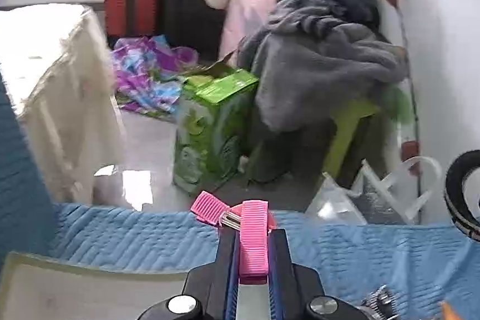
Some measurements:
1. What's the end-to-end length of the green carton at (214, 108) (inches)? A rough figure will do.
14 inches.
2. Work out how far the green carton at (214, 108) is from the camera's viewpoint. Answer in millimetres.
783 millimetres or so.
